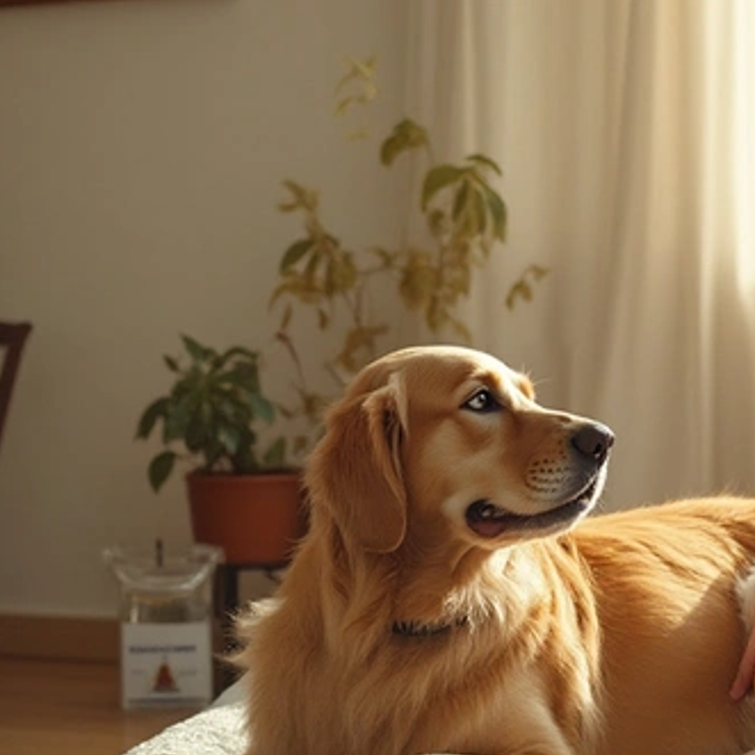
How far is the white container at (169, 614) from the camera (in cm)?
353.7
